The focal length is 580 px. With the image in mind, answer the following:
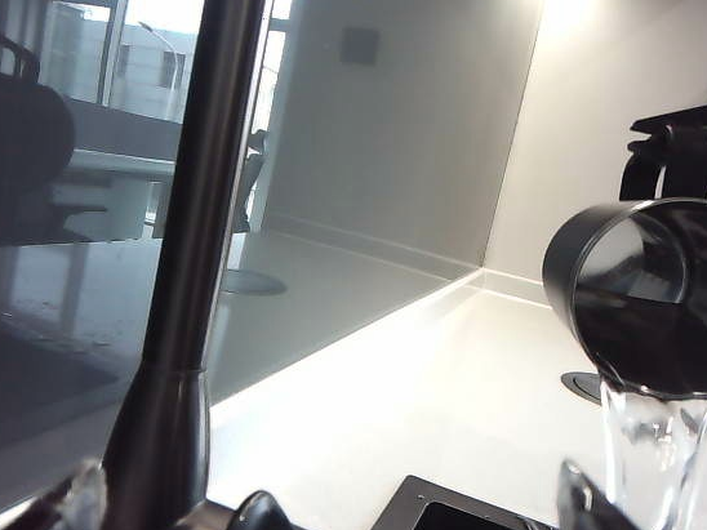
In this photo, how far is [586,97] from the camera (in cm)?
127.3

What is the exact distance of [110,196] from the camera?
29.0 centimetres

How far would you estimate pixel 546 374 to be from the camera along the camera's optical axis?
82.0 centimetres

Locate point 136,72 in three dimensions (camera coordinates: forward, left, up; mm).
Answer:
(284, 103, 92)

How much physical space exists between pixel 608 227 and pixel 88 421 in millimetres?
273

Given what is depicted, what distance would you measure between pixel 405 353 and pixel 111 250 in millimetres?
554

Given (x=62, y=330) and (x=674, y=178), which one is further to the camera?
(x=62, y=330)

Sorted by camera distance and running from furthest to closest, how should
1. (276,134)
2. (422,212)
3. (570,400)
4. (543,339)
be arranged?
(543,339)
(422,212)
(570,400)
(276,134)

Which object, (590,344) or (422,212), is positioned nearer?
(590,344)

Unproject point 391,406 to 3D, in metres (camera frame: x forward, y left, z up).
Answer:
(0.617, -0.040, -0.149)

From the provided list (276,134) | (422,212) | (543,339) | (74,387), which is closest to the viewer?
(74,387)

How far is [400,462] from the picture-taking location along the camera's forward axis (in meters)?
0.500

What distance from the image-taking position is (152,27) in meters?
0.286

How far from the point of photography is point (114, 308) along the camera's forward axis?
0.311 m

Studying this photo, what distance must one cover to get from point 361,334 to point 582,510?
60.4 centimetres

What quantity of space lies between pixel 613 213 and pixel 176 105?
226 mm

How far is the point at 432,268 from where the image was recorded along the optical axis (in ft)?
3.082

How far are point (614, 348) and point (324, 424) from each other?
13.30 inches

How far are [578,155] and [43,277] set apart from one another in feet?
4.053

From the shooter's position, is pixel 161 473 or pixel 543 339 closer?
pixel 161 473

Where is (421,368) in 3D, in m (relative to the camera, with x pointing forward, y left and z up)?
(0.752, -0.087, -0.133)

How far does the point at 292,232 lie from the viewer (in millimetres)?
487

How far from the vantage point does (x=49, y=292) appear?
0.270m
